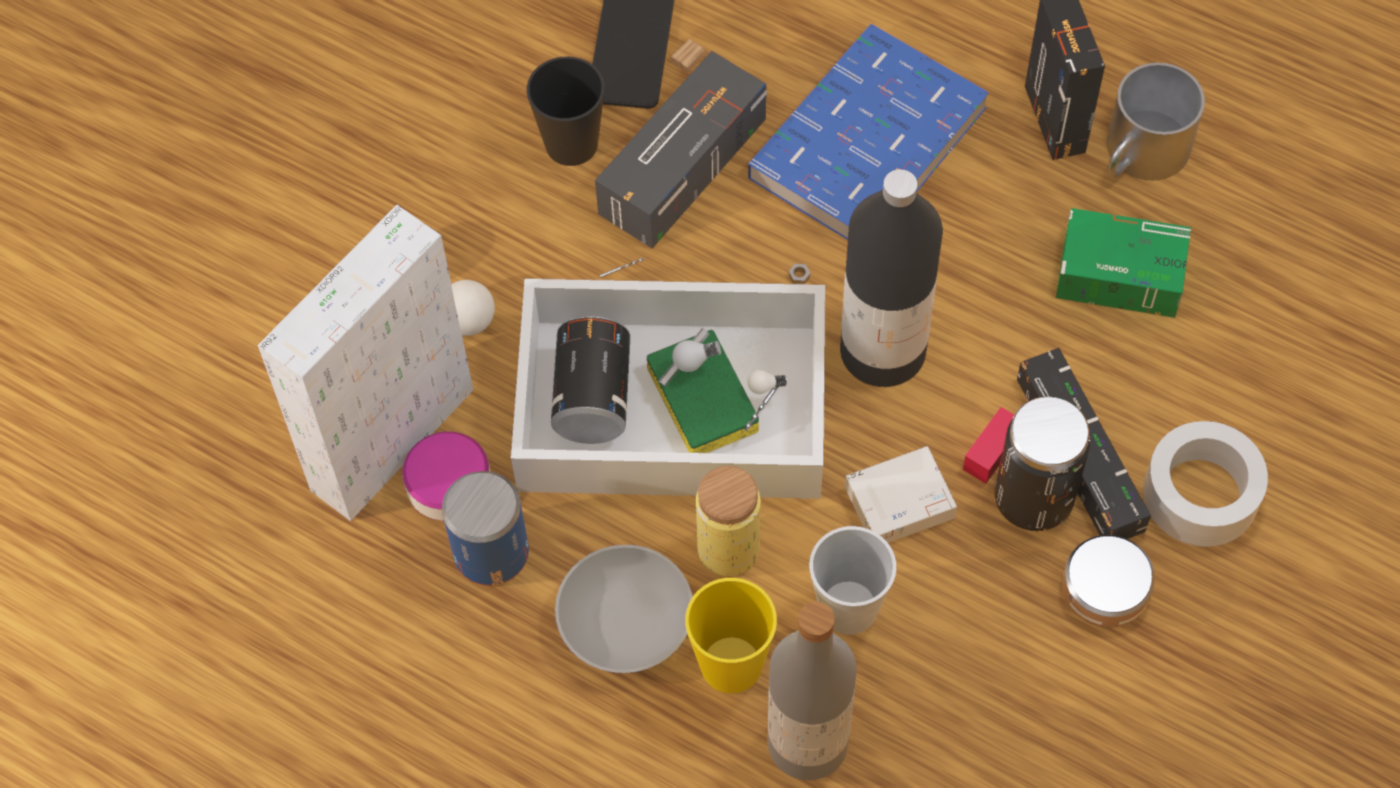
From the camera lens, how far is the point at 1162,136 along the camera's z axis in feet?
8.232

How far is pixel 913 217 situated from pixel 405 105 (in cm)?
66.8

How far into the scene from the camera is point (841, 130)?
258.5 cm

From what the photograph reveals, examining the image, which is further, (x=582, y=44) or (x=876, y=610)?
(x=582, y=44)

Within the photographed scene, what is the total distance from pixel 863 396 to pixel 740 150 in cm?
32.1

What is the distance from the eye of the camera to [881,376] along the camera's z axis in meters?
2.453

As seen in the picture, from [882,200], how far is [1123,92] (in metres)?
0.446

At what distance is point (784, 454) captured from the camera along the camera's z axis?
2437mm

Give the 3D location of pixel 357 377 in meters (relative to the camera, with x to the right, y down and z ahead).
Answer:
(-0.313, -0.015, 2.240)

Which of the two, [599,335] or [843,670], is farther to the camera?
[599,335]

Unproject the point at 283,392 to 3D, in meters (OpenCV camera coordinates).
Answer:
(-0.378, -0.001, 2.224)

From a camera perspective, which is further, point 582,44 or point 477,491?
point 582,44

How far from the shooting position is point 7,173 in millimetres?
2610

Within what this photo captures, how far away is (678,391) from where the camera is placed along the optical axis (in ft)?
8.006

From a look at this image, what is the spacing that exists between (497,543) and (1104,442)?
0.601m

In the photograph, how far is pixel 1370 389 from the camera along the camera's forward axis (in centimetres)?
246.4

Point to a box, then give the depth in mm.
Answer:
(1123, 262), 2477 mm

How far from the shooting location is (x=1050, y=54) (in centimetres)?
251.1
